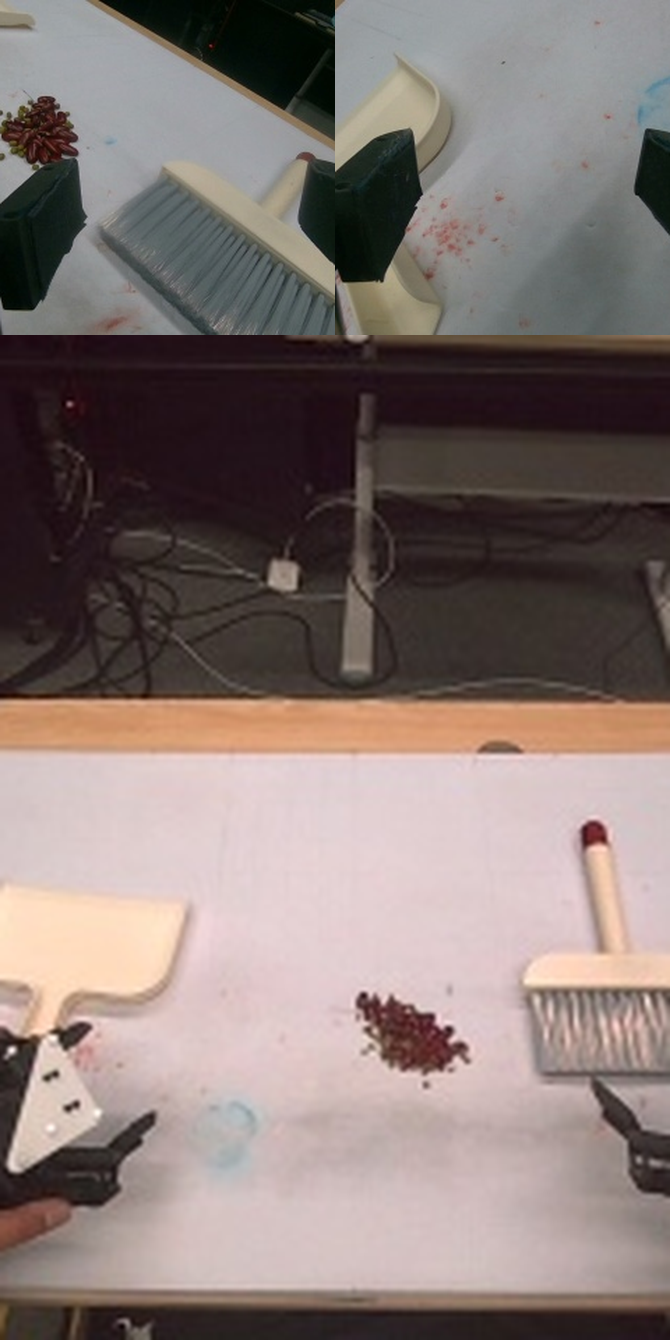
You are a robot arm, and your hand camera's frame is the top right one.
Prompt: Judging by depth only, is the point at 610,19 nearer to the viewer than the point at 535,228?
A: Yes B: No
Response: B

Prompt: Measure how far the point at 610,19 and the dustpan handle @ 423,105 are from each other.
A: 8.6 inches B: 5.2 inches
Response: B

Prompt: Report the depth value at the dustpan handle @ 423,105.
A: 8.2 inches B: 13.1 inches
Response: A

